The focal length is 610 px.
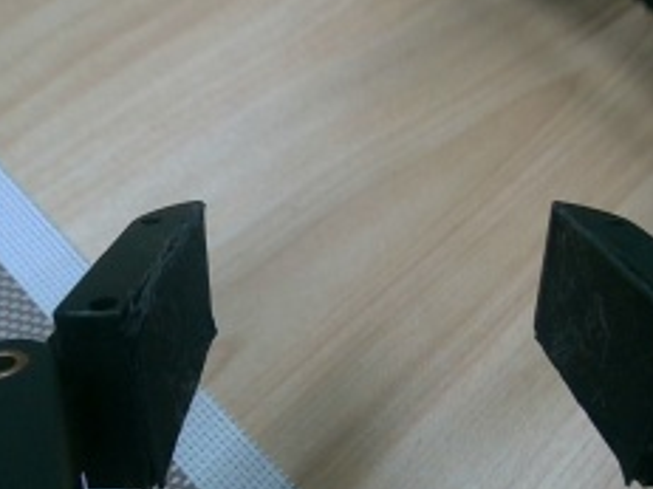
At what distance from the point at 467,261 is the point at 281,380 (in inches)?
2.31

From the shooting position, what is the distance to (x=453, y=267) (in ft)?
0.519

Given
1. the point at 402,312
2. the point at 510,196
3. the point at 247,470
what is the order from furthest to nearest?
the point at 510,196
the point at 402,312
the point at 247,470

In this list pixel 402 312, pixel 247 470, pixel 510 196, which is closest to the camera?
pixel 247 470

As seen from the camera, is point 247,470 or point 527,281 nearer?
point 247,470

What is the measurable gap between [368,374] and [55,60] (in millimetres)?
118

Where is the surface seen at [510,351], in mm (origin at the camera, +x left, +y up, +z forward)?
(-46, -27, 150)

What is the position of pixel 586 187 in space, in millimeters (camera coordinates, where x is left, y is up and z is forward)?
(-76, 16, 179)

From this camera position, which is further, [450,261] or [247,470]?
[450,261]

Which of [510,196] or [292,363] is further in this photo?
[510,196]

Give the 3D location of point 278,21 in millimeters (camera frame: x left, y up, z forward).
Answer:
(14, 67, 188)

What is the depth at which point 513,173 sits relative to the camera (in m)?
0.176

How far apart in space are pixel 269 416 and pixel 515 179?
3.84 inches

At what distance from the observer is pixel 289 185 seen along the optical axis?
16.1 centimetres

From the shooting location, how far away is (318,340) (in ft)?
0.467

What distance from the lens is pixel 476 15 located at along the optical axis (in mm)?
206

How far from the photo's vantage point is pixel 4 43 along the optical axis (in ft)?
0.548

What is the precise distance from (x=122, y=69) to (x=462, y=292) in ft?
0.359

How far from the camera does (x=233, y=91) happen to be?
0.566ft

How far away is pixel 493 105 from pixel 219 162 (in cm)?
8.6

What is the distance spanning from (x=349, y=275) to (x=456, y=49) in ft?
0.295

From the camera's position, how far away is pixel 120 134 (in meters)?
0.160

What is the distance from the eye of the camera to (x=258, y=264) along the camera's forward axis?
0.149m
